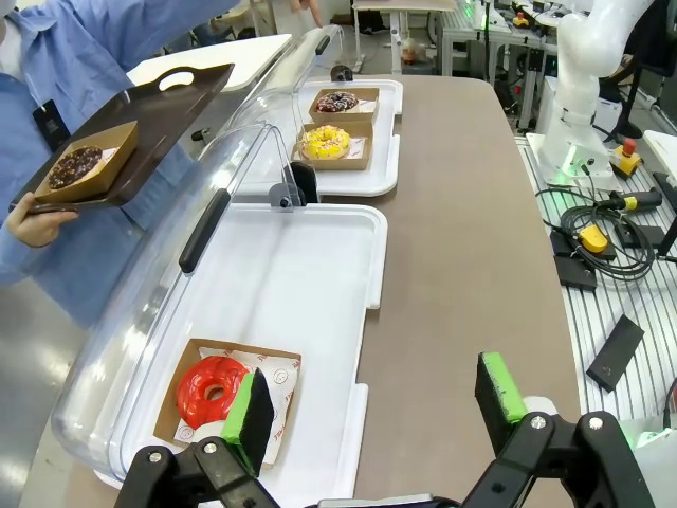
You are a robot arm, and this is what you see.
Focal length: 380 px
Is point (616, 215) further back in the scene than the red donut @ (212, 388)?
yes
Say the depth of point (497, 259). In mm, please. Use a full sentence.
In this image, the depth of point (497, 259) is roughly 539 mm.
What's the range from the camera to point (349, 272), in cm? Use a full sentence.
In this image, the depth of point (349, 272) is roughly 51.3 cm.
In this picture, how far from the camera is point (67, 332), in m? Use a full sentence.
From where the picture was taken, point (67, 332) is about 1.510 m away.
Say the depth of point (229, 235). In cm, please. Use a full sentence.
Point (229, 235) is at a depth of 56.8 cm.
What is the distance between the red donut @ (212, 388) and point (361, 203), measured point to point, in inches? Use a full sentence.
Point (361, 203) lies at a distance from the red donut @ (212, 388) of about 15.0 in.
